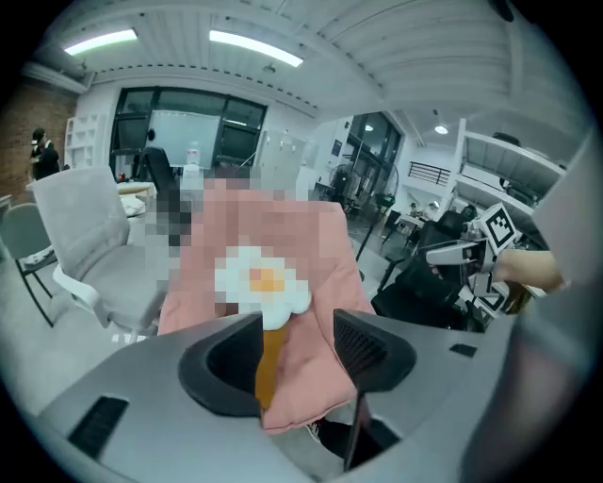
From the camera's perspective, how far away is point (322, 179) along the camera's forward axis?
3.824m

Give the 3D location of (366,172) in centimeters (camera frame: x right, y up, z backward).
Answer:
(259.4, 265.9, -472.6)

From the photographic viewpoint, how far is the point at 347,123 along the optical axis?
3.309 m

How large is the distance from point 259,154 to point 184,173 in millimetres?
1563

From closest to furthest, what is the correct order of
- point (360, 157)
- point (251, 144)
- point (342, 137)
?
point (251, 144)
point (342, 137)
point (360, 157)

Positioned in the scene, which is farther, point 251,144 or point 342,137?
point 342,137

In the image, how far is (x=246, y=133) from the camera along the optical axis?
8.916ft

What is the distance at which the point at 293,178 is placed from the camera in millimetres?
3071

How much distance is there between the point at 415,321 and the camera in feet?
1.995

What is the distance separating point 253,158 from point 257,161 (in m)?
0.422

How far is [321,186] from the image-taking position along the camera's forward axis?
12.415 ft

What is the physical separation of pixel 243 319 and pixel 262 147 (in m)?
3.272

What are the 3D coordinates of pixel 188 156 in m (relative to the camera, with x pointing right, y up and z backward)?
(-2.034, 1.629, -2.040)

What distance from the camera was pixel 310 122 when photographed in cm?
292.9

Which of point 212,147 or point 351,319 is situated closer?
point 351,319

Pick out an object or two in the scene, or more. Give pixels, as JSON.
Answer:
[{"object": "orange pillow", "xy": [269, 363]}]

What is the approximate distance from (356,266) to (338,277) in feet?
0.305

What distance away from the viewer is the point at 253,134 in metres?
2.796
